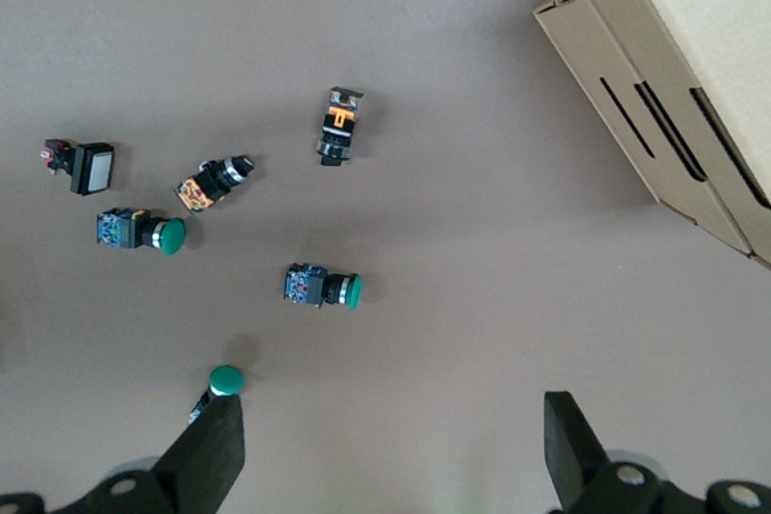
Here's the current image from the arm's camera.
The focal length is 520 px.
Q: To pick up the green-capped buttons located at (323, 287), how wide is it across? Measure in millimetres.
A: Roughly 39 millimetres.
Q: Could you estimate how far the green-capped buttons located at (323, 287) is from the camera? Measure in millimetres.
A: Roughly 548 millimetres.
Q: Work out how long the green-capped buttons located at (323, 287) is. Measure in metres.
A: Roughly 0.080 metres.
